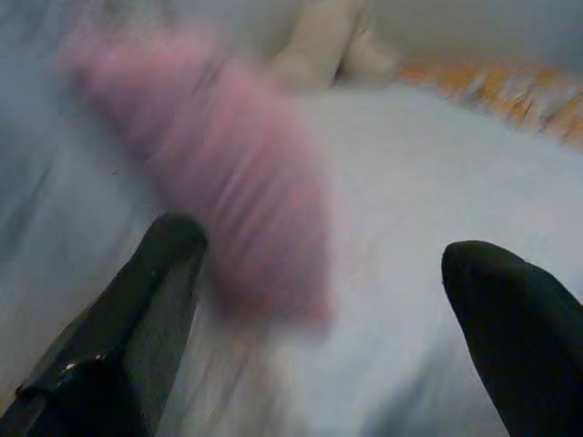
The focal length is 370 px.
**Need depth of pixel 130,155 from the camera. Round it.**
around 22cm

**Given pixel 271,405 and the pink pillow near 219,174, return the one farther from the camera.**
pixel 271,405

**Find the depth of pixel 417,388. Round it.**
around 32cm

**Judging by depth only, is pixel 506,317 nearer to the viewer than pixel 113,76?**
yes

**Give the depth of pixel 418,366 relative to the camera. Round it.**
around 33cm

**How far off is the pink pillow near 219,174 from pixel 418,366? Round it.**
around 25cm

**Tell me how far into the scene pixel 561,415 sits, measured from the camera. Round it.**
around 6cm

